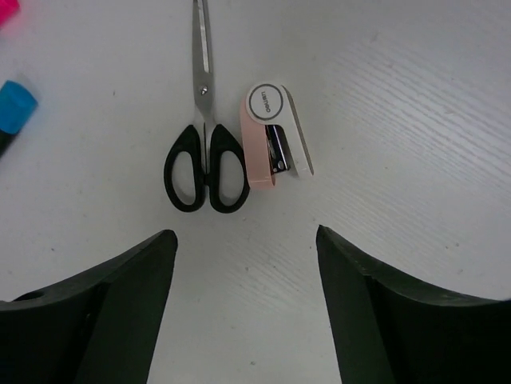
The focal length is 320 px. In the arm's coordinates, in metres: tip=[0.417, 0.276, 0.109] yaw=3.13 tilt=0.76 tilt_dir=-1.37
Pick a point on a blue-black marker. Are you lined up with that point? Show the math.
Blue-black marker: at (18, 104)
Spot straight below the gripper: (271, 206)
Offset right in the picture ≈ -0.190 m
Offset up in the picture ≈ 0.076 m
Picture right, in the arm's axes = (cos(yaw), sin(yaw)) = (cos(3.13), sin(3.13)) = (-1.000, 0.012)
Picture up, in the arm's axes = (-sin(yaw), cos(yaw)) = (-0.012, -1.000)
Move = offset right * picture right + offset up * picture up = -0.190 * (-1.000, 0.012) + 0.076 * (-0.012, -1.000) = (0.189, -0.078) m
Target = tip + move = (0.417, 0.276) + (0.189, -0.078) = (0.606, 0.198) m
Distance to move = sqrt(0.189^2 + (-0.078)^2) = 0.204 m
Lined up (within 0.02 m)? 0.204 >= 0.02, so no
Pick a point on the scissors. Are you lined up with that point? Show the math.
Scissors: at (204, 146)
Spot straight below the gripper: (271, 206)
Offset right in the picture ≈ -0.046 m
Offset up in the picture ≈ 0.042 m
Picture right, in the arm's axes = (cos(yaw), sin(yaw)) = (cos(3.13), sin(3.13)) = (-1.000, 0.012)
Picture up, in the arm's axes = (-sin(yaw), cos(yaw)) = (-0.012, -1.000)
Move = offset right * picture right + offset up * picture up = -0.046 * (-1.000, 0.012) + 0.042 * (-0.012, -1.000) = (0.045, -0.043) m
Target = tip + move = (0.417, 0.276) + (0.045, -0.043) = (0.462, 0.233) m
Distance to move = sqrt(0.045^2 + (-0.043)^2) = 0.062 m
Lined up (within 0.02 m)? 0.062 >= 0.02, so no
